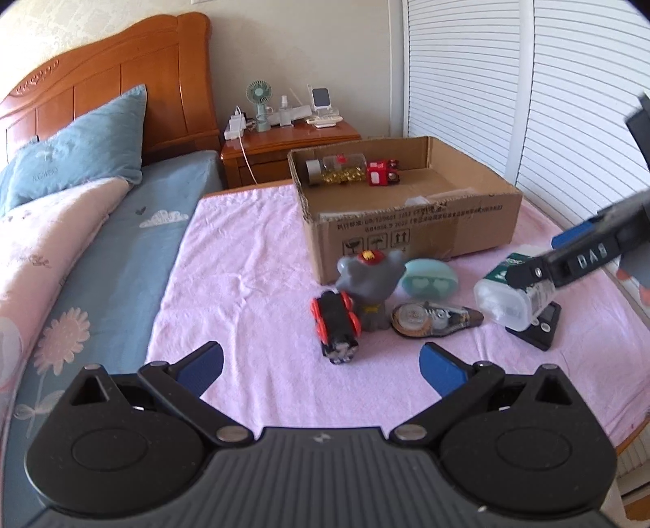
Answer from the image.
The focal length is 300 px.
In camera coordinates, the cardboard box has a depth of 28 cm.
The width across the black-and-red toy car works out to 3 cm.
The object referred to as the black-and-red toy car is roughly 6 cm long.
For the pink cloth seen at (242, 286) versus the white bottle seen at (508, 307), the deeper object is the pink cloth.
From where the picture was taken, the black-and-red toy car is about 21 cm away.
